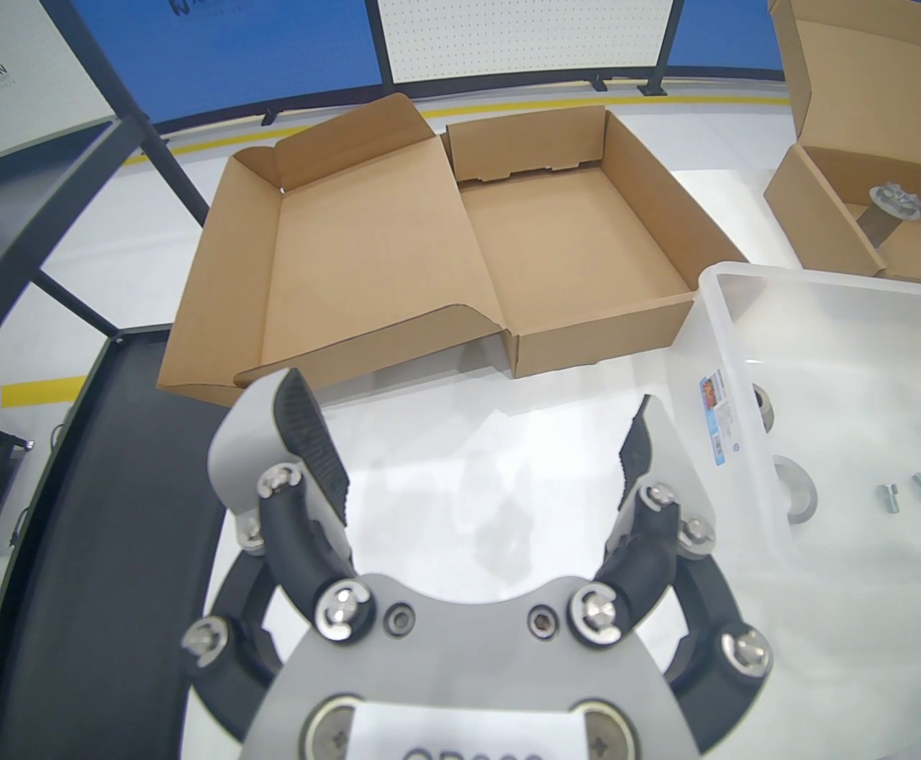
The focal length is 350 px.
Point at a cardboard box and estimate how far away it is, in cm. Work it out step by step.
Pixel: (363, 244)
Endpoints: (194, 260), (703, 211)
Size in pixels = sqrt((703 - 194)**2 + (260 - 211)**2) = 511 px
Actual size ~ 43.9 cm
Depth = focal length * actual size / size in pixels = 350 * 43.9 / 511 = 30.1 cm
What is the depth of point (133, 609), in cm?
25.0
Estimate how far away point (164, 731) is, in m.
0.210
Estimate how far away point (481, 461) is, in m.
0.265
